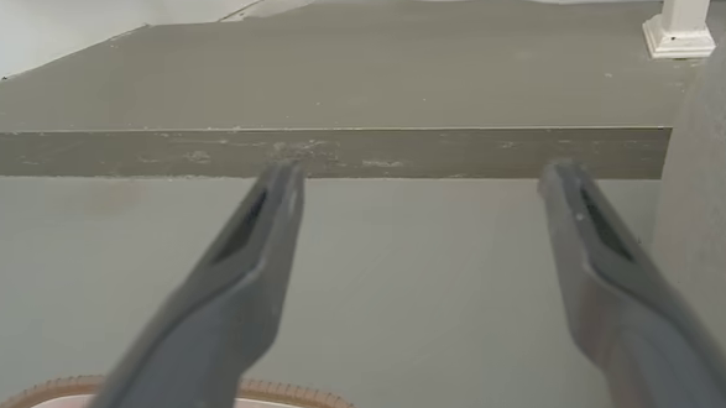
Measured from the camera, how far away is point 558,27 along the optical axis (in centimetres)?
73.3

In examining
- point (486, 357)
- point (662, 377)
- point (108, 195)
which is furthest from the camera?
point (108, 195)

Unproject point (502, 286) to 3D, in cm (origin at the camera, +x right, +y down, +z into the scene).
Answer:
(13.4, 7.7, 57.7)

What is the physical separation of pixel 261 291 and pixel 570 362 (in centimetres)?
47.9

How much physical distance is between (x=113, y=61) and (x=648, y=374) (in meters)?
0.904

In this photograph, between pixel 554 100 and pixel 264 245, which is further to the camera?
pixel 554 100

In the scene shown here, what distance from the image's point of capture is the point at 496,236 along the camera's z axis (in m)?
0.617

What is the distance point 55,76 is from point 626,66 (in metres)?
0.759

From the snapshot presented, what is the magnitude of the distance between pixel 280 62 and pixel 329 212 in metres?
0.233

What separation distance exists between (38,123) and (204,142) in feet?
0.756

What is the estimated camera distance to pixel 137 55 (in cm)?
86.3

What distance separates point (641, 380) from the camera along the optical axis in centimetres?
7.0

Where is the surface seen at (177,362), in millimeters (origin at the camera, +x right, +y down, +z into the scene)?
(-21, 18, 74)

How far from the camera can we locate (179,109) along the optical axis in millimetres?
747

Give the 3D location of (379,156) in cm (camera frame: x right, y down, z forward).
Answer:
(2.0, -5.4, 68.1)

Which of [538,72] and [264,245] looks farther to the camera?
[538,72]

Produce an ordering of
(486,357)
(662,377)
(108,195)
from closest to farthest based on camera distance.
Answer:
1. (662,377)
2. (486,357)
3. (108,195)

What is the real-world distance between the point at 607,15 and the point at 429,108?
28.4cm

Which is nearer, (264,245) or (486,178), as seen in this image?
(264,245)

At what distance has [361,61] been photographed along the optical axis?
754 millimetres

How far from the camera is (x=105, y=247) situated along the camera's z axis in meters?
0.707

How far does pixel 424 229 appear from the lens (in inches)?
25.23

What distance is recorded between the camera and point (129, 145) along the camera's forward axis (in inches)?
29.39
